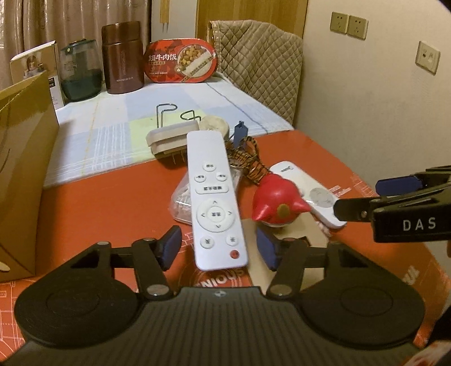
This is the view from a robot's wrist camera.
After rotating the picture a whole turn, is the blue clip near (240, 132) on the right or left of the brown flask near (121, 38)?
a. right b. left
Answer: a. right
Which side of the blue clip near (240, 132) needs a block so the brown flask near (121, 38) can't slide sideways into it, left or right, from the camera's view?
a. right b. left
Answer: b. left
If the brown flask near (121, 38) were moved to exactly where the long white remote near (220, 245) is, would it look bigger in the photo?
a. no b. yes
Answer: b. yes
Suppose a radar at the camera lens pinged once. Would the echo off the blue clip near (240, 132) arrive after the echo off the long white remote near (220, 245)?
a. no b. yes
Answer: b. yes
